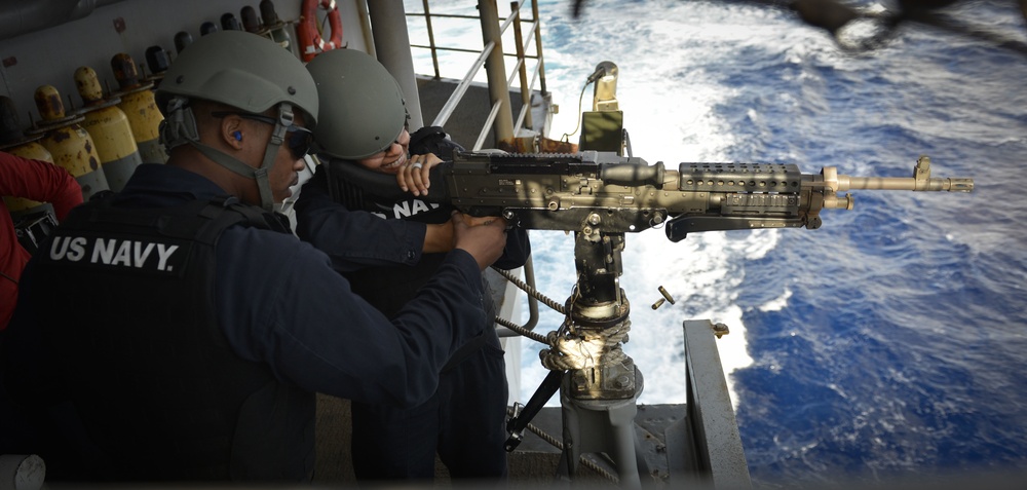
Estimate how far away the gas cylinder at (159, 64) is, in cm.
383.2
